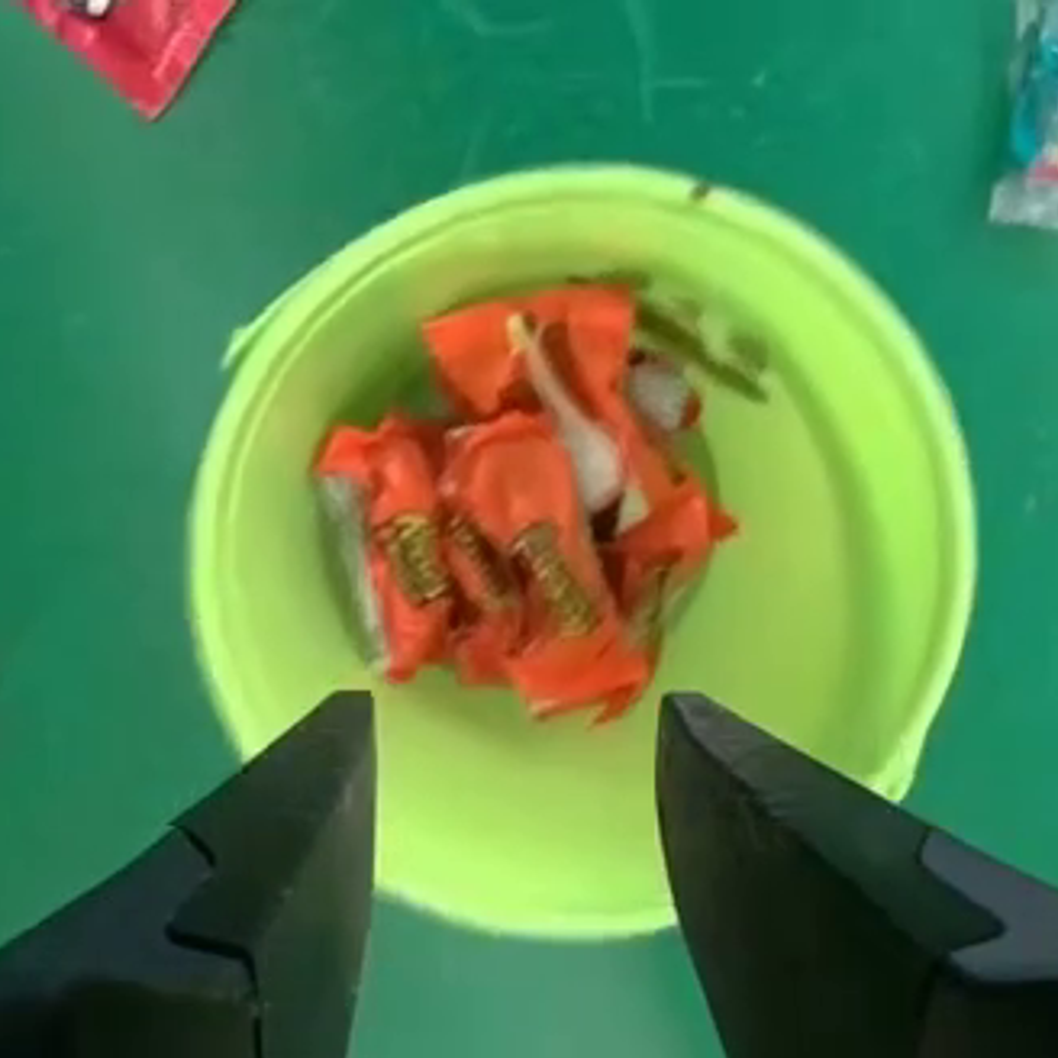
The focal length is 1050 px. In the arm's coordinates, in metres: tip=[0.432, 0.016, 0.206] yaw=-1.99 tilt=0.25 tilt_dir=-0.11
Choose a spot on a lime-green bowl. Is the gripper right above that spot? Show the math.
Lime-green bowl: pixel (885, 614)
Where the gripper would land: (535, 575)
Offset right in the picture ~ 0.072 m
Offset up in the picture ~ -0.002 m
Picture right, in the arm's axes = (cos(yaw), sin(yaw)) = (cos(-1.99), sin(-1.99)) = (-0.407, -0.913)
Picture up, in the arm's axes = (-sin(yaw), cos(yaw)) = (0.913, -0.407)
Move = offset right * picture right + offset up * picture up = 0.072 * (-0.407, -0.913) + (-0.002) * (0.913, -0.407) = (-0.031, -0.065) m
Goal = tip + move = (0.432, 0.016) + (-0.031, -0.065) = (0.401, -0.049) m
Length of the move = sqrt((-0.031)**2 + (-0.065)**2) = 0.072 m
Lined up (within 0.02 m)? 0.072 >= 0.02, so no
